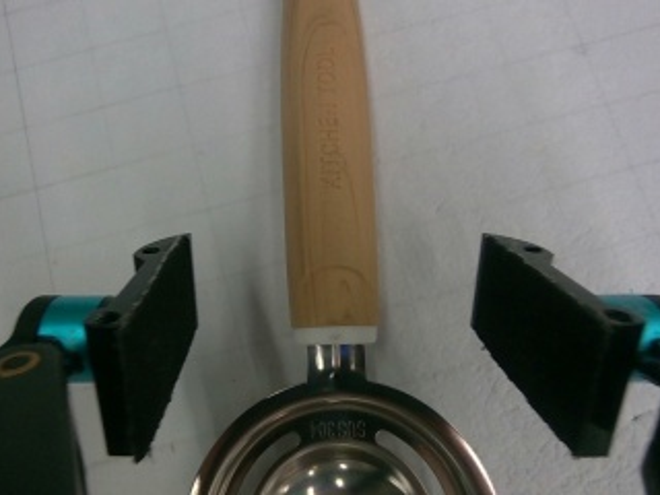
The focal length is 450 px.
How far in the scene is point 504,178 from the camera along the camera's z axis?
0.131m

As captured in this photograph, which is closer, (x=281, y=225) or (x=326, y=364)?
(x=326, y=364)

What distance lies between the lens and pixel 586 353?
68 millimetres

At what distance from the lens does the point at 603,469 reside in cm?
12.1

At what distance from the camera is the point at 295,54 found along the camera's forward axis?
116 mm

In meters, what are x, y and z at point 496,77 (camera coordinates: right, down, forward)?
(0.048, -0.050, 0.135)

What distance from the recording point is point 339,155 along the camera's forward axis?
0.358ft

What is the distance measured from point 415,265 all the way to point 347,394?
0.163ft

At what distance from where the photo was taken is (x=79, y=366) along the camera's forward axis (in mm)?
68

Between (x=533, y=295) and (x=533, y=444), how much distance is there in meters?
0.062

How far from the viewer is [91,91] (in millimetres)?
128

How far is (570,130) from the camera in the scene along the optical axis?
0.440ft

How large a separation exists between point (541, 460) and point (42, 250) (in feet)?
0.481

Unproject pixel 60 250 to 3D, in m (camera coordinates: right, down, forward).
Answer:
(-0.077, 0.001, 0.121)

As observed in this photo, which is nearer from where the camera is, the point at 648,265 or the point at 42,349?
the point at 42,349

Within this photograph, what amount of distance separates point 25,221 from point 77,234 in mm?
16

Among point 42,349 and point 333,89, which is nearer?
point 42,349

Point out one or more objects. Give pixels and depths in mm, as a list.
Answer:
- handle (328, 166): 108 mm
